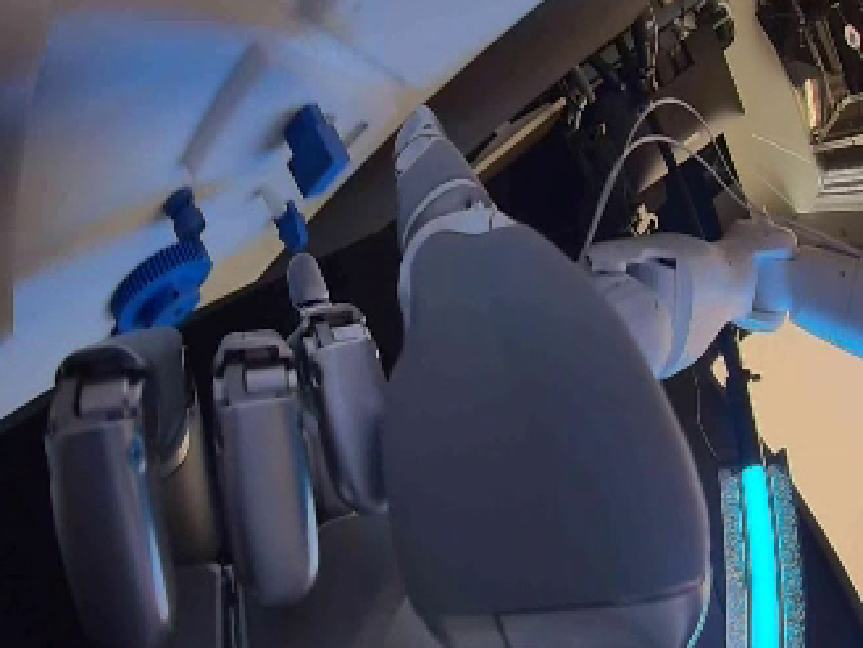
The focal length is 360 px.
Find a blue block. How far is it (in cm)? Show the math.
Position in the image: (319, 154)
Endpoints: (290, 161), (338, 137)
Size in the image = √((338 − 290)² + (161 − 137)²) = 54 px
True size ≈ 2.1 cm
Distance from the camera = focal length × true size / size in the image = 360 × 2.1 / 54 = 14.0 cm
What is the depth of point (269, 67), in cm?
10.0
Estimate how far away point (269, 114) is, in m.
0.120
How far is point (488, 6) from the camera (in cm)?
15.5
